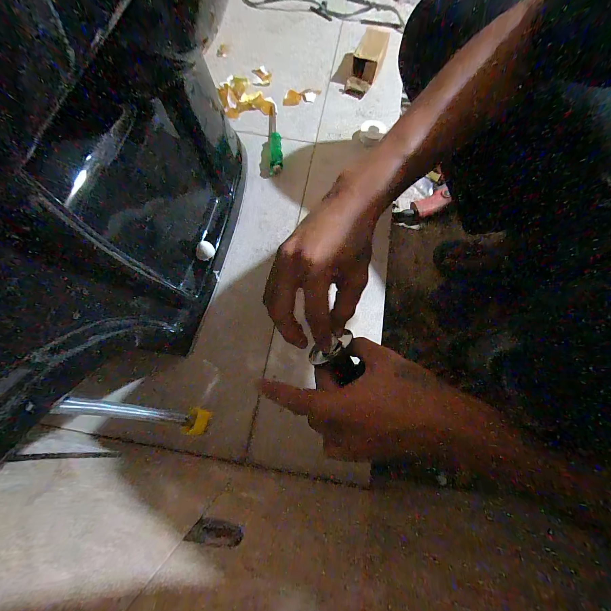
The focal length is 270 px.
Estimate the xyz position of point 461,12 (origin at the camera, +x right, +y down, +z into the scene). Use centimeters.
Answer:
(21.6, -40.6, 37.5)

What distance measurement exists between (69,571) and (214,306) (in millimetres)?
330

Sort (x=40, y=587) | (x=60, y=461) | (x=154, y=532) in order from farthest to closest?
(x=60, y=461)
(x=154, y=532)
(x=40, y=587)

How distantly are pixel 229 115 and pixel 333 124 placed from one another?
0.721 feet

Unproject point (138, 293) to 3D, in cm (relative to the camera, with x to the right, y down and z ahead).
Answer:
(-23.6, -1.7, 38.2)

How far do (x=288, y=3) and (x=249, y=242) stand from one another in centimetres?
68.0

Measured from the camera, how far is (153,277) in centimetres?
39.1

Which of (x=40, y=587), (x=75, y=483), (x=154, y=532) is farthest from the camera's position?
(x=75, y=483)

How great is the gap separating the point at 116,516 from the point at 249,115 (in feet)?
2.23

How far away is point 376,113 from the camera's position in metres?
0.59

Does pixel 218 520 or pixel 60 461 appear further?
pixel 60 461

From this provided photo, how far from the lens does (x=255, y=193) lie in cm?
51.9

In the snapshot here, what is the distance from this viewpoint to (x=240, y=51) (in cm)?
66.9

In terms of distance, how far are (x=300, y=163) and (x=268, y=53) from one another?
371mm

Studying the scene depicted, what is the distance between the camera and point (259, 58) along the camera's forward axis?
0.69 meters

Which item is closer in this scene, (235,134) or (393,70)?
(235,134)

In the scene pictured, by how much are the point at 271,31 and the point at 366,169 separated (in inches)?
17.53

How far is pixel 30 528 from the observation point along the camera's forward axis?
0.16 metres

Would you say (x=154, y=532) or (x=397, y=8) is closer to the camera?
(x=154, y=532)

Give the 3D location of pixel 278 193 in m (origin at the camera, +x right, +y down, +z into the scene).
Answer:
(-0.053, -0.221, 0.536)

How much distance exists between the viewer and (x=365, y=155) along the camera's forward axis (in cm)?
56.9

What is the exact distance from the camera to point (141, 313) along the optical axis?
0.38 meters

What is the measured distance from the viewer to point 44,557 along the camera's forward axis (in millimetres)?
139
